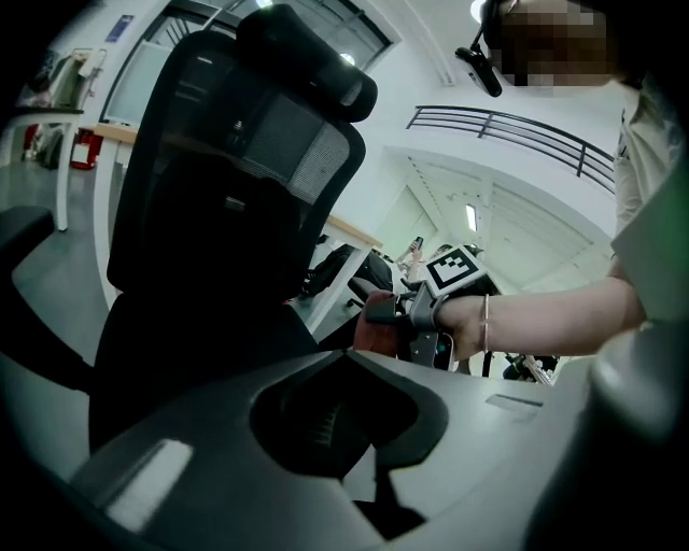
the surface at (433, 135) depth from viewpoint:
1.9m
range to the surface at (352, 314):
1.5m
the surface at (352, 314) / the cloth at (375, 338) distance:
1.3m
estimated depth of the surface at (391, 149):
2.6m
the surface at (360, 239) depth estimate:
0.6m
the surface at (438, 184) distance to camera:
3.1m
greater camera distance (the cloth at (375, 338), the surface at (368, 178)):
The surface at (368, 178)
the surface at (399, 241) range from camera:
4.5m
